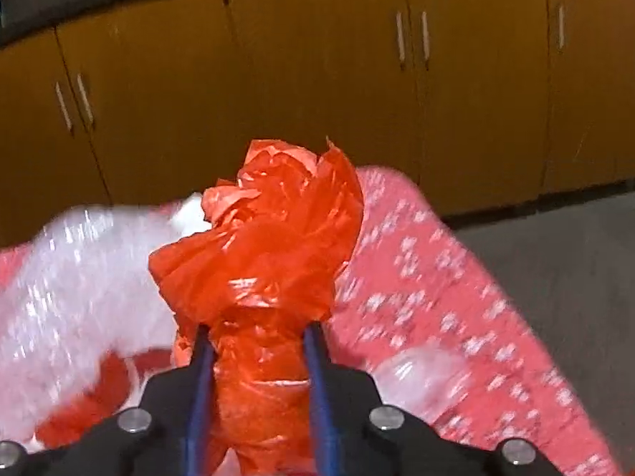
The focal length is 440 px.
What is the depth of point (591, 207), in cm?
107.8
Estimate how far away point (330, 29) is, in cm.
85.2
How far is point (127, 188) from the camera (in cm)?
103.7
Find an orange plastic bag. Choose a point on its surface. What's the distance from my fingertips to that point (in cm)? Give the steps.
Where the fingertips would meet: at (263, 351), depth: about 12.9 cm
Orange plastic bag: at (264, 257), depth: about 11.9 cm
Forward = object depth - fingertip depth = 11.9 - 12.9 = -1.0 cm
Right of the fingertips: about 0.0 cm
Down from the fingertips: about -2.9 cm
Distance = sqrt(forward^2 + right^2 + down^2) = sqrt((-1.0)^2 + 0.0^2 + (-2.9)^2) = 3.1 cm
